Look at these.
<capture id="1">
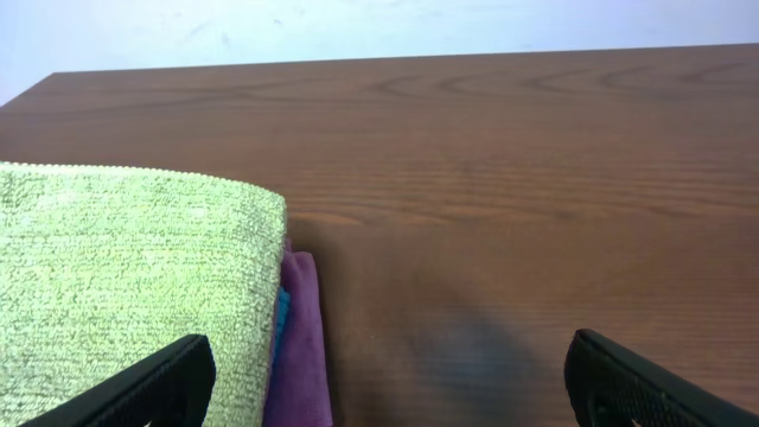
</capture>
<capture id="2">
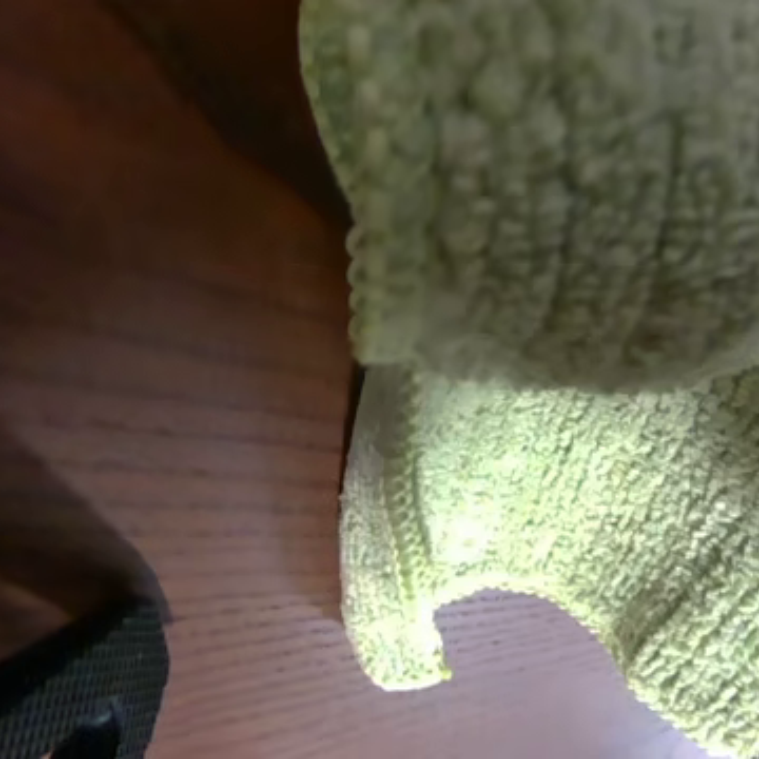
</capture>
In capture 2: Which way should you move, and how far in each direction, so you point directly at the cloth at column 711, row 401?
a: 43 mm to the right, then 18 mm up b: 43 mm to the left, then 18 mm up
a
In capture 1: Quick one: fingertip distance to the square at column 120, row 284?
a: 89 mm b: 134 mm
b
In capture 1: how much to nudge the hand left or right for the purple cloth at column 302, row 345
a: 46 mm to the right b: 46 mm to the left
b
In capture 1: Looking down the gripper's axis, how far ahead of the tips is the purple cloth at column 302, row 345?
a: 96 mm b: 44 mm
a
